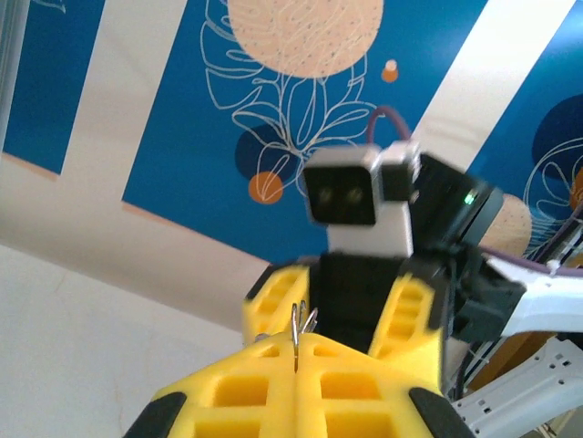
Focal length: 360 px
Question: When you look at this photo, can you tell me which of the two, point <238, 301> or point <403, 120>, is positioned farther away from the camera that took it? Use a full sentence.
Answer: Seen from the camera, of point <238, 301> and point <403, 120> the further one is point <238, 301>.

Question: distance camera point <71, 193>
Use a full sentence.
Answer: The distance between the lens and point <71, 193> is 0.641 meters.

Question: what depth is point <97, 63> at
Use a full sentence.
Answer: Seen from the camera, point <97, 63> lies at a depth of 0.566 meters.

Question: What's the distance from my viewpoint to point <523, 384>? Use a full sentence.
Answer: Seen from the camera, point <523, 384> lies at a depth of 0.407 meters.

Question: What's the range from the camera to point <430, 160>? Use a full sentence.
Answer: The range from the camera to point <430, 160> is 0.266 meters.

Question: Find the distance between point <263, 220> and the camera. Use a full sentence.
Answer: The estimated depth of point <263, 220> from the camera is 0.666 meters.

